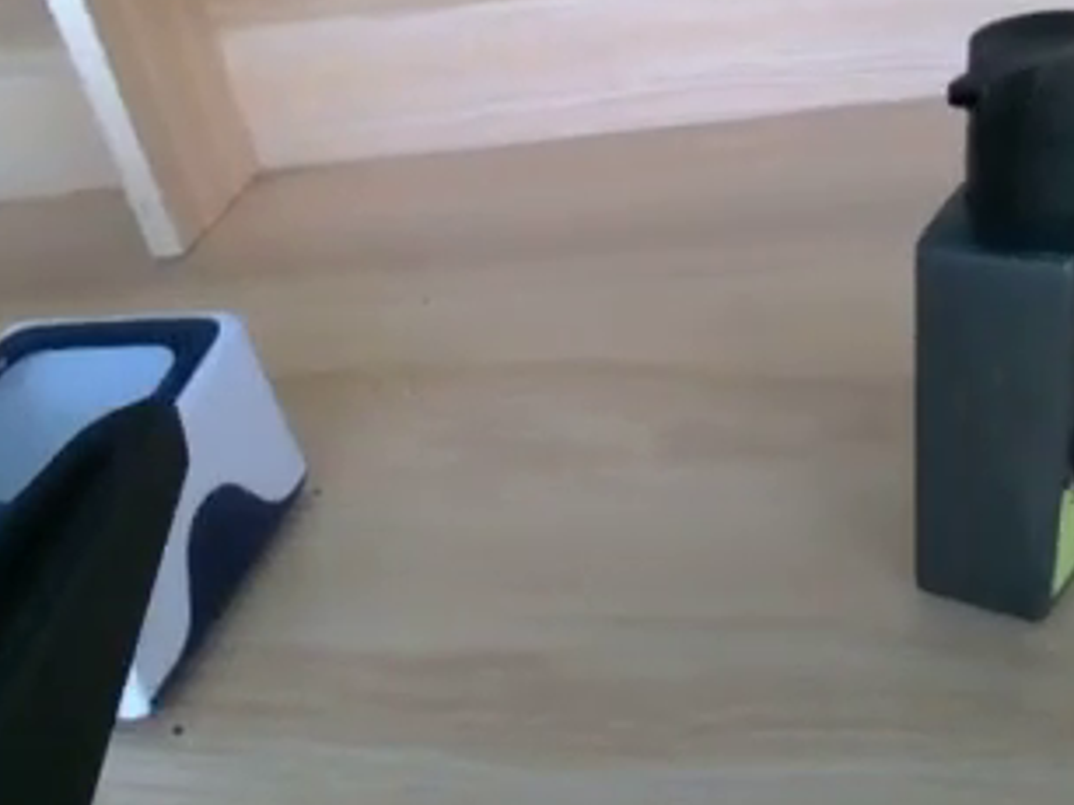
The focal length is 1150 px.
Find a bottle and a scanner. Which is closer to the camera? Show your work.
Bottle: at (1030, 320), depth ≈ 23.1 cm
Scanner: at (68, 512), depth ≈ 9.9 cm
Depths: 9.9 < 23.1
Closer to the camera: scanner
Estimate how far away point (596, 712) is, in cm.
25.5
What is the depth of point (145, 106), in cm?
52.6
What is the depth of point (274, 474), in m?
0.35
